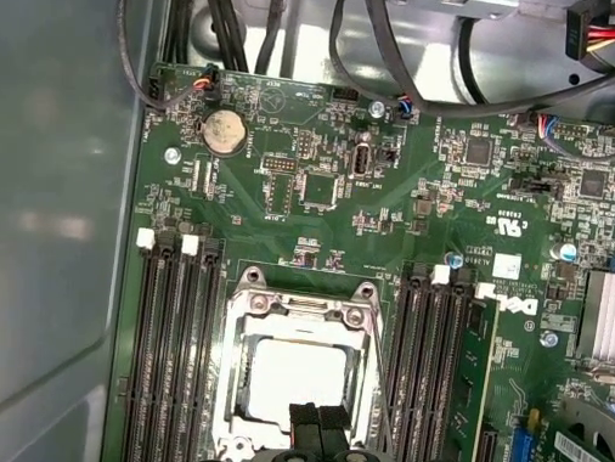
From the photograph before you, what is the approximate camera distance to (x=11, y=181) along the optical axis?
0.132 meters

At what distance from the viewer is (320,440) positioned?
13.0 cm

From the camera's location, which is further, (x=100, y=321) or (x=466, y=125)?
(x=466, y=125)

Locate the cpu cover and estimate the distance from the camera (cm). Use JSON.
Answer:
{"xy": [298, 306], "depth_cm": 22.8}

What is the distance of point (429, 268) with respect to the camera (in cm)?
22.1

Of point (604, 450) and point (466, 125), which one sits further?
point (466, 125)

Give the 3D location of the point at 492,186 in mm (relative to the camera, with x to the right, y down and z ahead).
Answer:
(90, -22, 237)

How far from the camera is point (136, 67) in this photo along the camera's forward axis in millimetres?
215

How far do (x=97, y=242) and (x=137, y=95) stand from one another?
7.2 cm

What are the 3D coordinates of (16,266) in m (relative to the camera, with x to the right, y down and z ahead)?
(-0.088, 0.011, 0.140)

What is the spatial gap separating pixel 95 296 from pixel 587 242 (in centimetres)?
23.4

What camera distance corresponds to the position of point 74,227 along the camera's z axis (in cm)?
17.7

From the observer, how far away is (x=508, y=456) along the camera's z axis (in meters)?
0.240

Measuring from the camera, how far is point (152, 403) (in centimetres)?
22.9

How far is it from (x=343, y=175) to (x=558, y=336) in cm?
13.3

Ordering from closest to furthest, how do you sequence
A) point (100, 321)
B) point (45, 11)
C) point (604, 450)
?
point (45, 11) < point (604, 450) < point (100, 321)

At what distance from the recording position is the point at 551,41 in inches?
9.86

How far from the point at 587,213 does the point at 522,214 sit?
0.033 meters
